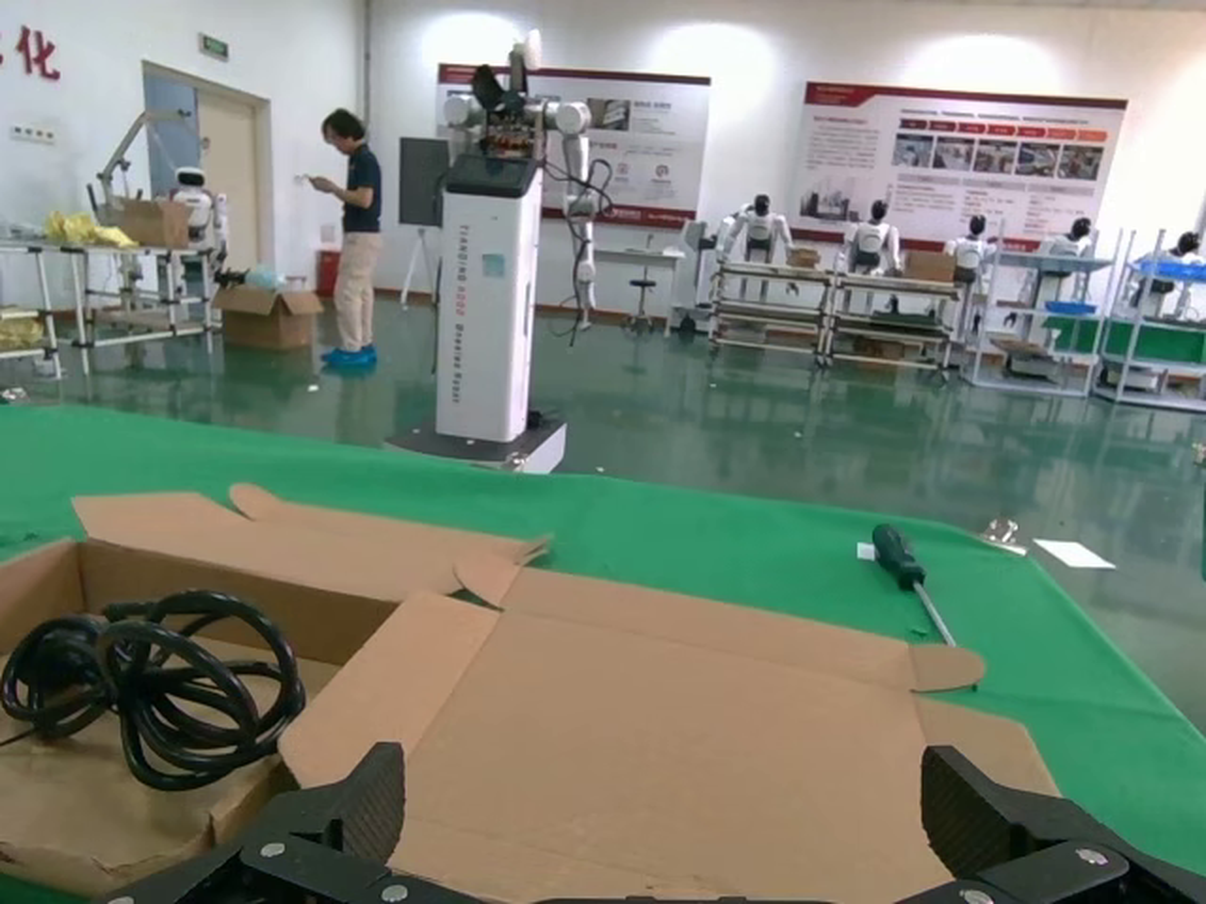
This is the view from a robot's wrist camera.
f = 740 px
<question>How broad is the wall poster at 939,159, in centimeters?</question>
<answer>112.5 cm</answer>
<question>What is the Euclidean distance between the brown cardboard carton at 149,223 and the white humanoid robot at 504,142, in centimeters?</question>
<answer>330.8 cm</answer>
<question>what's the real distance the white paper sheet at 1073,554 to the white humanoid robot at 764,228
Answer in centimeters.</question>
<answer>430.5 cm</answer>
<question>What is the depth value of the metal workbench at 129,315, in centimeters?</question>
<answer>477.8 cm</answer>
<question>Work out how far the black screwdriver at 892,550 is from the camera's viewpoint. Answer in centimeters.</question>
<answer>66.2 cm</answer>
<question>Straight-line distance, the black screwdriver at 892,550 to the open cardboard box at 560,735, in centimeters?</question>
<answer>42.8 cm</answer>
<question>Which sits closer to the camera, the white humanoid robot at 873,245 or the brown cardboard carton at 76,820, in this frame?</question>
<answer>The brown cardboard carton</answer>
